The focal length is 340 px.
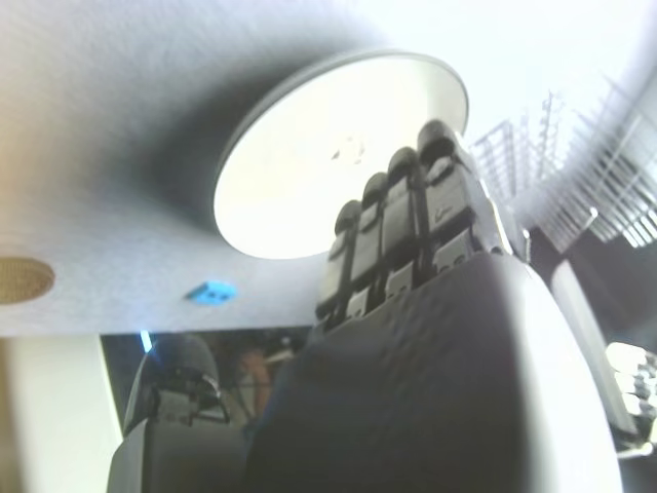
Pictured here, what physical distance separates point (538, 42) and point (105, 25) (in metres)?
0.27

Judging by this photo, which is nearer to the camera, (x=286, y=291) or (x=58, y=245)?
(x=58, y=245)

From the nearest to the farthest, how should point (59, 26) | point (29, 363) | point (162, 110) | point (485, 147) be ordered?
point (59, 26) < point (162, 110) < point (485, 147) < point (29, 363)

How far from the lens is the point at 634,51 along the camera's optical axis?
0.32 m

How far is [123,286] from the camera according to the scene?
0.27 m

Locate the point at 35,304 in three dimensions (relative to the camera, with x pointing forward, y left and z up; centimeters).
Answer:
(23.4, 22.4, -3.0)

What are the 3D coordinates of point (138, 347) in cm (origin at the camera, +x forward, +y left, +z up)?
(55.0, 34.9, -13.9)

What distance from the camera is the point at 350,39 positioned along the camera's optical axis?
0.18 m

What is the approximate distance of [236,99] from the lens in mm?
175

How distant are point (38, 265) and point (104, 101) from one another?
12.6cm

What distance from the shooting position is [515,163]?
422mm

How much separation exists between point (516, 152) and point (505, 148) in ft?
0.11

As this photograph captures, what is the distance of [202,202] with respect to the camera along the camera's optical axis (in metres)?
0.23

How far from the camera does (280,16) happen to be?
0.15 m

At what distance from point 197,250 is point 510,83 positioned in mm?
288

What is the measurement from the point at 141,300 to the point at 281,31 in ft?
0.82

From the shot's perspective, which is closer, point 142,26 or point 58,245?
point 142,26

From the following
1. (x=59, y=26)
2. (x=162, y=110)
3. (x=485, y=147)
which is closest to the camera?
(x=59, y=26)

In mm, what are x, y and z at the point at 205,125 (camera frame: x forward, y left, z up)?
(179, 77, 72)

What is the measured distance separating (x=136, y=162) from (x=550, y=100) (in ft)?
1.17

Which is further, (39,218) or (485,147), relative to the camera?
(485,147)

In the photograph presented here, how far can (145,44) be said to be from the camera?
0.14 metres

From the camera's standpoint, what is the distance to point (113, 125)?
6.15 inches
